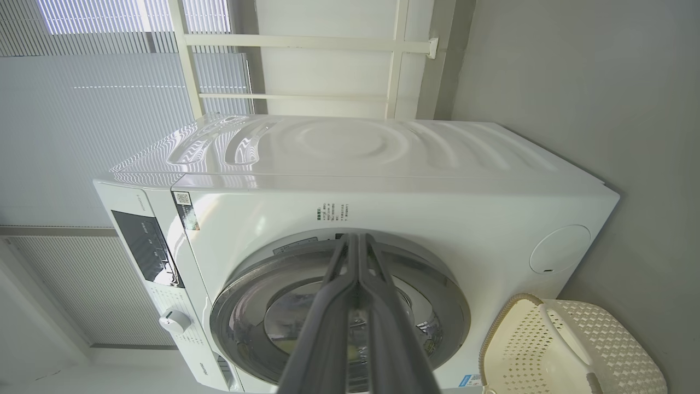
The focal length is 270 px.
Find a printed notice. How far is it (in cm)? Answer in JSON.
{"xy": [331, 211], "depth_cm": 37.4}
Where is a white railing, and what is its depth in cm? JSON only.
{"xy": [395, 45], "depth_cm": 93.7}
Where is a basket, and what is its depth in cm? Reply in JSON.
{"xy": [536, 349], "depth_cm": 52.7}
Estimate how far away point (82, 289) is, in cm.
154.3
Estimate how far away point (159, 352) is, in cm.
181.2
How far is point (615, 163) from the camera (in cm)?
40.9
